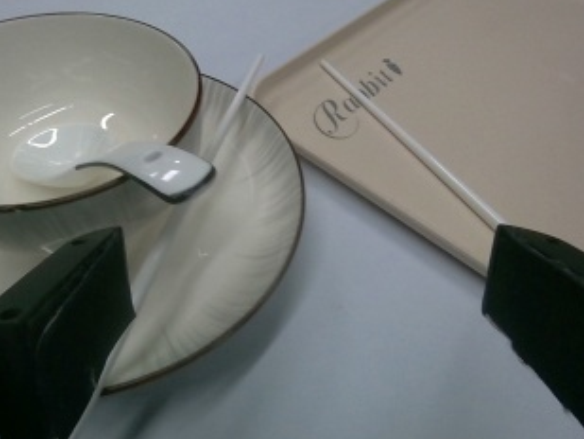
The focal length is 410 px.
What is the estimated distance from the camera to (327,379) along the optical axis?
0.172 meters

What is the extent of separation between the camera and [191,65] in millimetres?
168

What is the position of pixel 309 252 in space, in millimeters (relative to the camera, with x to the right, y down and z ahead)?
(8, 17, 207)

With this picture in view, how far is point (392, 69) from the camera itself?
1.002ft

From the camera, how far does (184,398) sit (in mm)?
160

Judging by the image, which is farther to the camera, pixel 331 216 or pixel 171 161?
pixel 331 216

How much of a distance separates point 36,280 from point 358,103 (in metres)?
0.245

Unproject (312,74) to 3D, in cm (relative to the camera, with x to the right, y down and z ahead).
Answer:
(1.4, -10.2, 29.0)

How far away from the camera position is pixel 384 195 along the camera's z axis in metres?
0.233

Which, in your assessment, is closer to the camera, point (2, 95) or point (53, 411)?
point (53, 411)

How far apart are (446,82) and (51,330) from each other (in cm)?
30.8

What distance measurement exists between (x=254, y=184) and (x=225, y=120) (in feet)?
0.142

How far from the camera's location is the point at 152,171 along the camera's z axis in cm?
11.5

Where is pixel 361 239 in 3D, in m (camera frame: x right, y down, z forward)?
(0.036, 0.010, 0.217)

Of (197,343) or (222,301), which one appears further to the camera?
(222,301)

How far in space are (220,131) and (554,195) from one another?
20.0 centimetres

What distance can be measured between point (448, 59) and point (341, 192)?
0.551 feet

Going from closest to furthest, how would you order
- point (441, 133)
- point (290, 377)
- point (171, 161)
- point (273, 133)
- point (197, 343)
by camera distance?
point (171, 161), point (197, 343), point (290, 377), point (273, 133), point (441, 133)

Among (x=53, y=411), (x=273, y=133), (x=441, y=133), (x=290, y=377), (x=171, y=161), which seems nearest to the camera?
(x=53, y=411)

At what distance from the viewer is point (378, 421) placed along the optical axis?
16.6 centimetres

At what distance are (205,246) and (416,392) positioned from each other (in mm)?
112

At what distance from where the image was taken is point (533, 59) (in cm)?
33.9

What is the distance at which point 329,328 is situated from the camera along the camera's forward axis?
0.609 ft
